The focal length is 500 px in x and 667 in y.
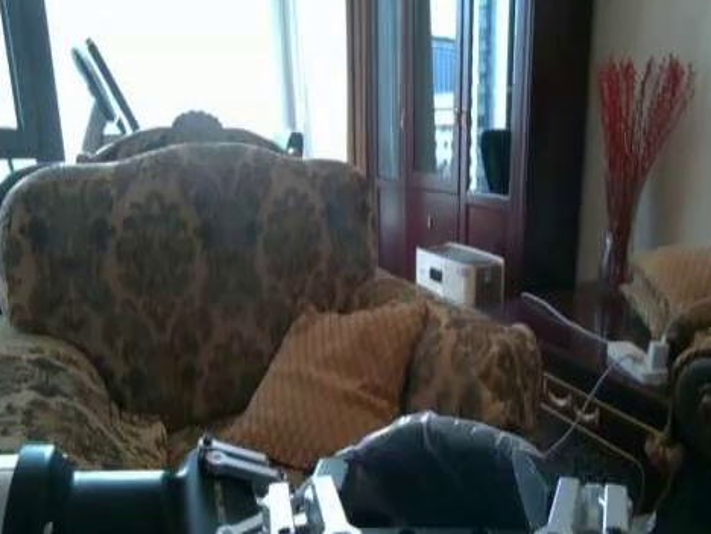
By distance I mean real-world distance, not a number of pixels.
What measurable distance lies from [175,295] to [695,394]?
1348 mm

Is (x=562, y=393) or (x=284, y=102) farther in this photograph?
(x=284, y=102)

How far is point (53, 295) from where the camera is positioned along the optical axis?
124.3 cm

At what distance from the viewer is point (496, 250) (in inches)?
98.88

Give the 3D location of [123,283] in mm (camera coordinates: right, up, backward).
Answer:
(-578, -34, -1312)

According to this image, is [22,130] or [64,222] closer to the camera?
[64,222]

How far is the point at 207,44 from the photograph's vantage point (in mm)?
3321

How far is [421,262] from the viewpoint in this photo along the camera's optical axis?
2.40 metres

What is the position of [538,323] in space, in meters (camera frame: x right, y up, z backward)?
(0.696, -0.158, -1.806)

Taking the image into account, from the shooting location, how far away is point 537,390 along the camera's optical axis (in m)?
1.19

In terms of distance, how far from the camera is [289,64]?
348.2 cm

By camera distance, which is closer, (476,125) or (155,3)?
(476,125)

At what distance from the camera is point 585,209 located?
8.055 ft

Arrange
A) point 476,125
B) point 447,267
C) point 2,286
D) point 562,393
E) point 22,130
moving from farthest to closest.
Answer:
point 22,130 > point 476,125 > point 447,267 > point 562,393 > point 2,286

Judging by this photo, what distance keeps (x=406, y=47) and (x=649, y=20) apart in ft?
4.57

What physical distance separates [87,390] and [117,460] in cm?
21.2

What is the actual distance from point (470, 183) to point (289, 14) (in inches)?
62.55

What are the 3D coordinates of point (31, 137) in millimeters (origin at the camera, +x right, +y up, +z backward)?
(-1772, 526, -2957)

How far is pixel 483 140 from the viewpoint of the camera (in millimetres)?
2584

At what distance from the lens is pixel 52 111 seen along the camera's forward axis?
2985mm

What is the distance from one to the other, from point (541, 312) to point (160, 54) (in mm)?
2567

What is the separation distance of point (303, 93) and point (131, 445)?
107.14 inches

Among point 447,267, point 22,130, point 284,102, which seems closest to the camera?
point 447,267
